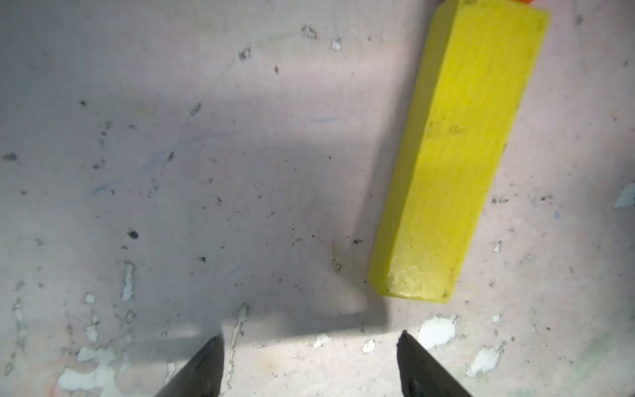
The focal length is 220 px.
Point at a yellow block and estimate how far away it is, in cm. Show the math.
Pixel: (484, 40)
Edge pixels: (403, 133), (497, 164)
Size in pixels = sqrt((497 - 403)**2 + (164 - 133)**2) = 99 px
Actual size ~ 3.1 cm
Depth = focal length * actual size / size in pixels = 220 * 3.1 / 99 = 6.9 cm
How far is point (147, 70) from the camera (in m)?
0.07
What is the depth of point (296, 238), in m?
0.09
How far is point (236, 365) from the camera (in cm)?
9.9
